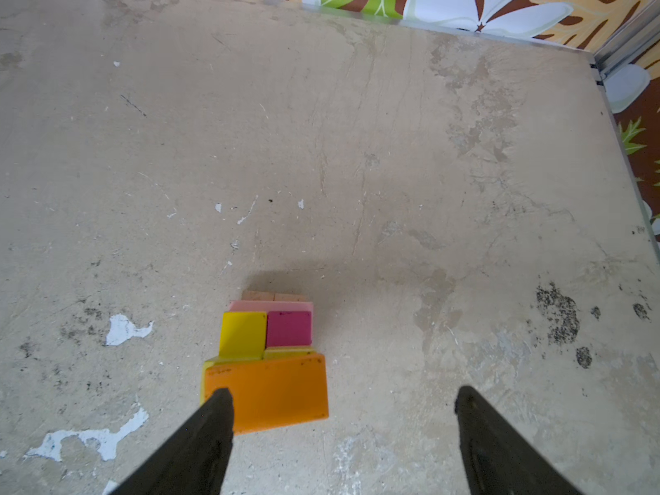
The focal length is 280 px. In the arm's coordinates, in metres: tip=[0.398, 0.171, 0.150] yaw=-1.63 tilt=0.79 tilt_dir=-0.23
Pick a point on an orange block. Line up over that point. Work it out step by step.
Orange block: at (279, 389)
Where the gripper would land: (323, 383)
Error right in the image ≈ -0.022 m
Error up in the image ≈ -0.001 m
Image right, in the arm's axes = (cos(yaw), sin(yaw)) = (cos(-1.63), sin(-1.63)) = (-0.059, -0.998)
Image up, in the arm's axes = (-sin(yaw), cos(yaw)) = (0.998, -0.059)
Move = error right × image right + error up × image up = -0.022 × (-0.059, -0.998) + (-0.001) × (0.998, -0.059) = (0.000, 0.022) m
Target = tip + move = (0.398, 0.171) + (0.000, 0.022) = (0.398, 0.193) m
Length of the move = √(0.000² + 0.022²) = 0.022 m
Lined up before the move (within 0.02 m)? 0.022 ≥ 0.02, so no
